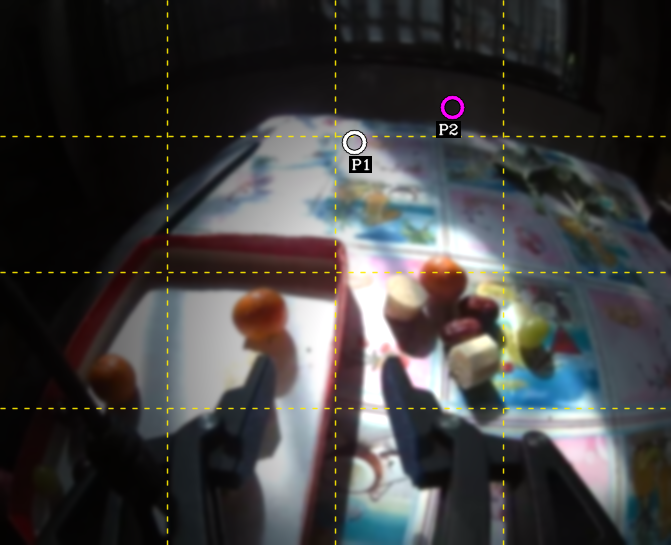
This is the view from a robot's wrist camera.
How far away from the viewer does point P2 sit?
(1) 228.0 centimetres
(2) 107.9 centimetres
(2)
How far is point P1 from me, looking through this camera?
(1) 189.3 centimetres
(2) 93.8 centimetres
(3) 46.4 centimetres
(3)
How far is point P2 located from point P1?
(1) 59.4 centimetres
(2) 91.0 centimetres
(2)
